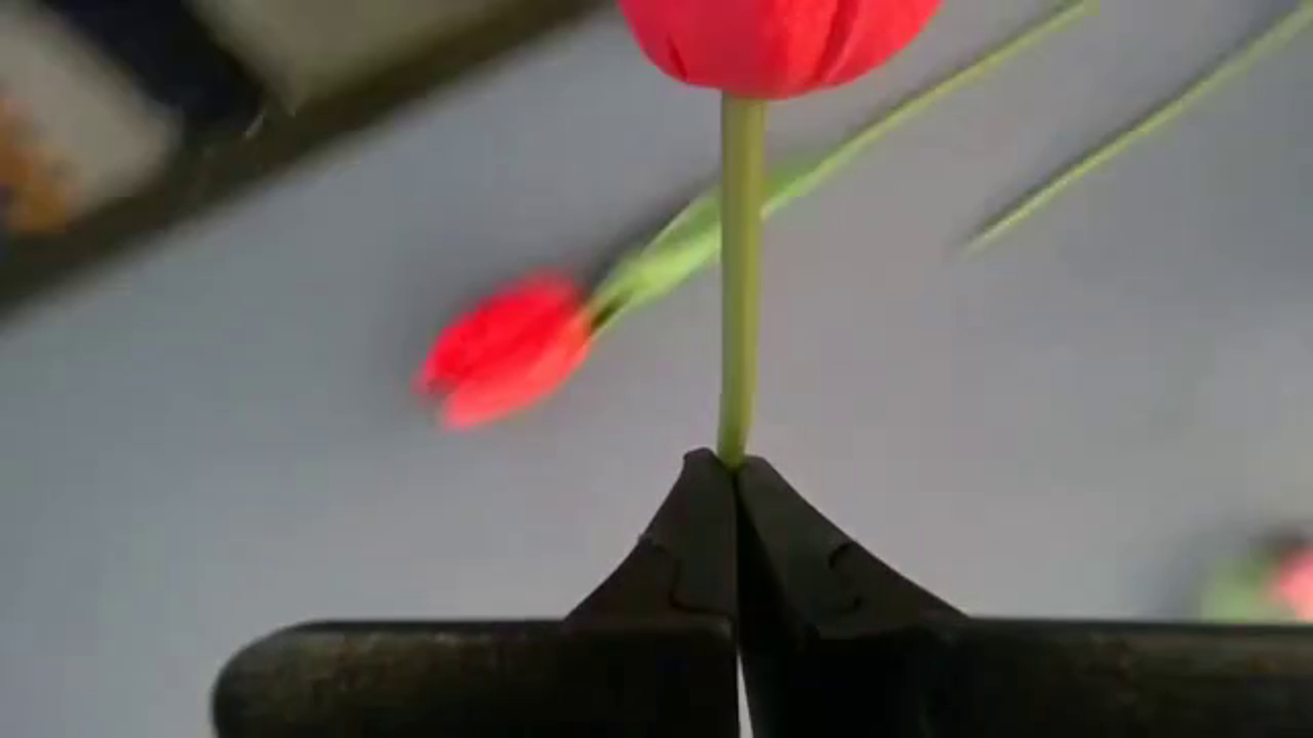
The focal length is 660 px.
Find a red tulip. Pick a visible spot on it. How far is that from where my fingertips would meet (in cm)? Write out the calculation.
Where the fingertips would meet: pixel (730, 484), depth: about 10.9 cm
Red tulip: pixel (507, 355), depth: about 19.1 cm
Ahead = object depth - fingertip depth = 19.1 - 10.9 = 8.2 cm
Right of the fingertips: about -5.6 cm
Down from the fingertips: about -2.3 cm
Total distance = sqrt(ahead^2 + right^2 + down^2) = sqrt(8.2^2 + (-5.6)^2 + (-2.3)^2) = 10.2 cm
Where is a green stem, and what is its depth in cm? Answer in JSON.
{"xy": [741, 111], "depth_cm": 8.0}
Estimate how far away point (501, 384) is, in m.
0.19
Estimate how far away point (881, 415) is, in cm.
25.8
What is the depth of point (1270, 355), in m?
0.32
